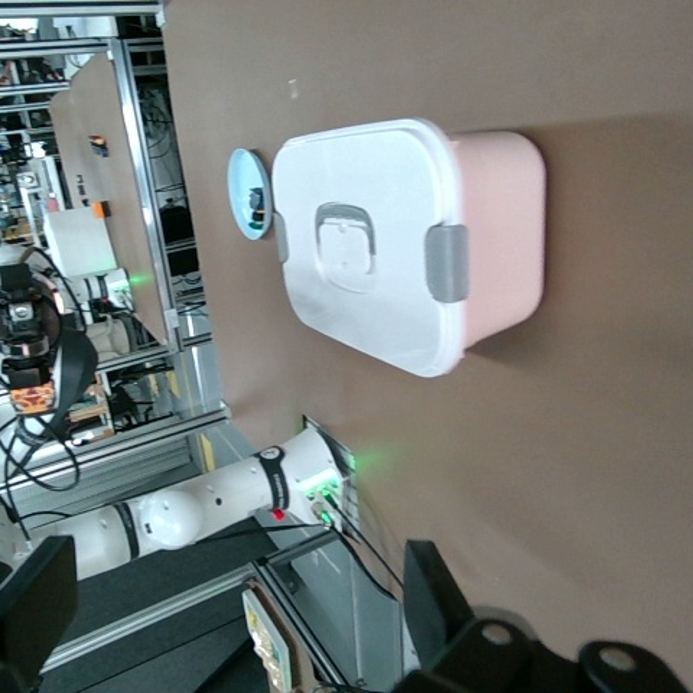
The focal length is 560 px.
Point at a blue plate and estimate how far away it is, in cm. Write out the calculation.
Position in the image: (247, 191)
Edges: (244, 149), (256, 238)
Size in the image = √((256 − 244)² + (238 − 149)²) = 90 px
True size ≈ 17.8 cm
Distance = focal length × true size ÷ size in the image = 560 × 17.8 ÷ 90 = 110.8 cm
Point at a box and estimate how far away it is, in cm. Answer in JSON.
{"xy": [373, 246], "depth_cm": 55.9}
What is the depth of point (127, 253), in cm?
267.6
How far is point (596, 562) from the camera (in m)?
0.591
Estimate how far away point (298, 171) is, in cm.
65.9
